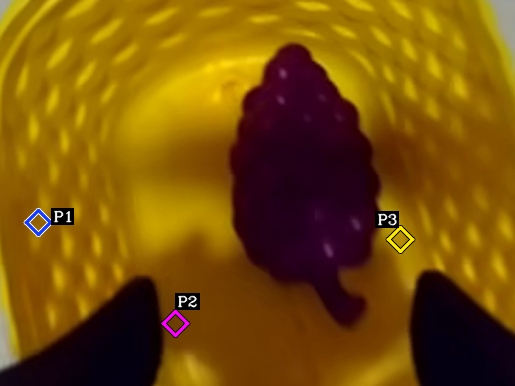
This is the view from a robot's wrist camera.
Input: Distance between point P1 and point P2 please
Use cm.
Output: 9.3 cm.
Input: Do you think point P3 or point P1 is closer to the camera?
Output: Point P1.
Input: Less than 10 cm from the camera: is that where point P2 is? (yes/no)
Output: No.
